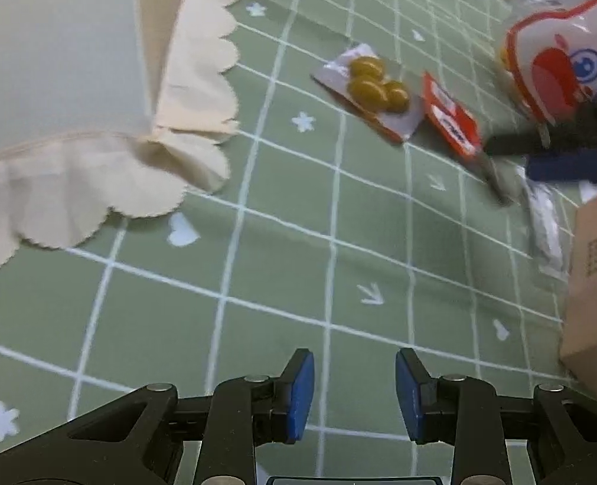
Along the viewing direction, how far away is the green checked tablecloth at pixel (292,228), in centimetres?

22.0 centimetres.

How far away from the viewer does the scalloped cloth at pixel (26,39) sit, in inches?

5.1 inches.

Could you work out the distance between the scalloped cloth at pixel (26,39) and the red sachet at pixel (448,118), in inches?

11.3 inches.

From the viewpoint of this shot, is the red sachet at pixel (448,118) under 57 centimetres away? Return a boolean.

True

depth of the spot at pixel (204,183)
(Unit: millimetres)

207 millimetres.

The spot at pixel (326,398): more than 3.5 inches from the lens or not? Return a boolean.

True

